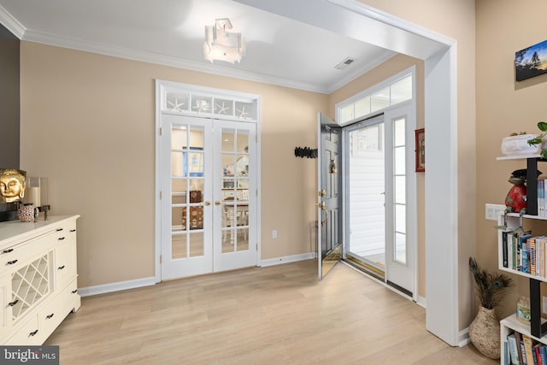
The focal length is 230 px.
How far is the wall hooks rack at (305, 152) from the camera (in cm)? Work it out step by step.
Edges: (293, 151), (317, 153)
Real size ≈ 39.1 cm
Size in pixels = √((317 - 293)² + (153 - 151)²) = 24 px
Distance from the camera = focal length · real size / size in pixels = 230 · 39.1 / 24 = 374.7 cm
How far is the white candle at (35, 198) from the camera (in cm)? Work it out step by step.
Edges: (35, 187), (35, 206)
Real size ≈ 19.1 cm
Size in pixels = 206 - 187 = 19 px
Distance from the camera = focal length · real size / size in pixels = 230 · 19.1 / 19 = 231.2 cm
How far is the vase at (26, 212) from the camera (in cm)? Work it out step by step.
Edges: (17, 213), (36, 213)
Real size ≈ 16.2 cm
Size in pixels = 36 - 17 = 19 px
Distance from the camera = focal length · real size / size in pixels = 230 · 16.2 / 19 = 196.1 cm
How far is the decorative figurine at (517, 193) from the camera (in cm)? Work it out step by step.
Edges: (516, 169), (516, 212)
Real size ≈ 27.3 cm
Size in pixels = 212 - 169 = 43 px
Distance from the camera = focal length · real size / size in pixels = 230 · 27.3 / 43 = 146.0 cm
